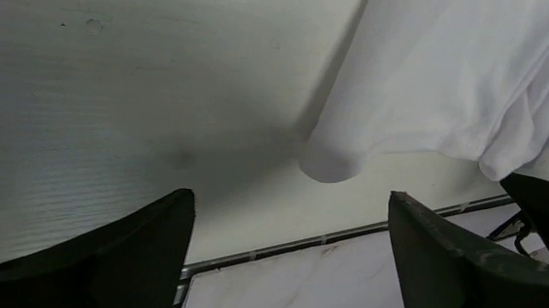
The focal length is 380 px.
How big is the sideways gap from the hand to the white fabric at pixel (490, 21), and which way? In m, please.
Right: 0.089 meters

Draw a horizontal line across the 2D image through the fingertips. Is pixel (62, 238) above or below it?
Below

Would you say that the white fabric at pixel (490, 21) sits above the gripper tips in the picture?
Yes

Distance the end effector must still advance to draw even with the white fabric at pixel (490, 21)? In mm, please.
73 millimeters

